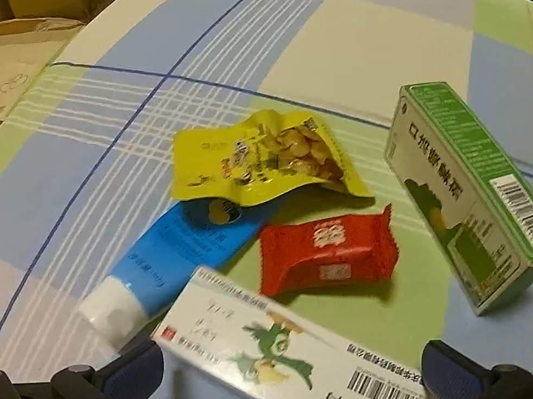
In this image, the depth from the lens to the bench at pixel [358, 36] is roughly 30 cm.
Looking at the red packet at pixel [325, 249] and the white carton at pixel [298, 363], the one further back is the red packet.
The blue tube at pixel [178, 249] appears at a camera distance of 19 cm.
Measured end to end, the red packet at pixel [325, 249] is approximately 6 cm.
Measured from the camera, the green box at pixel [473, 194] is 17 cm away.
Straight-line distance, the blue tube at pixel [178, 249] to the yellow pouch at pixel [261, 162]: 6 cm.
